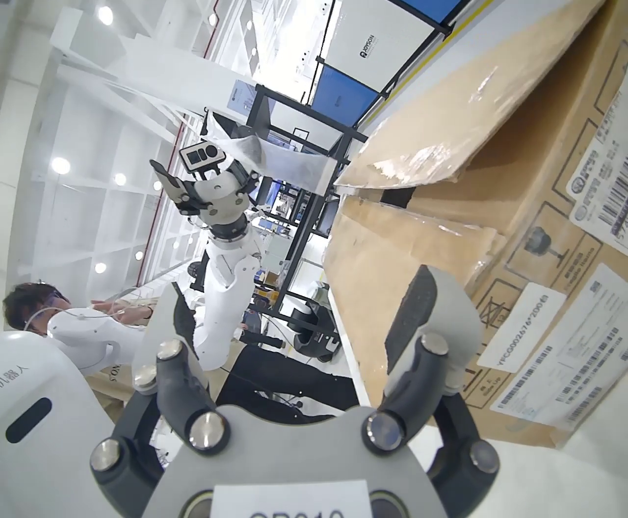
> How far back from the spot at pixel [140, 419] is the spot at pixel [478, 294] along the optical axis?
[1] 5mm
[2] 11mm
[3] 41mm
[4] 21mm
3
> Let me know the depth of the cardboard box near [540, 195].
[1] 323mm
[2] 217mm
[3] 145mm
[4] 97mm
4
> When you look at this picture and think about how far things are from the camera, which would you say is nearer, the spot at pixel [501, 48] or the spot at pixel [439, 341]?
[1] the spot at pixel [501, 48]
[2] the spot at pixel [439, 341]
2
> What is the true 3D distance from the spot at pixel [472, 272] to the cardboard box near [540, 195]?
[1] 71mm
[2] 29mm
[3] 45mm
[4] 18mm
3
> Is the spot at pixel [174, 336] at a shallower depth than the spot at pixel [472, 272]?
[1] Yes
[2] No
1
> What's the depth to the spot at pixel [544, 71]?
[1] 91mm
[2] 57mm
1
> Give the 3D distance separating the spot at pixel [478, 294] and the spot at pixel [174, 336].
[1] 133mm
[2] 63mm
1
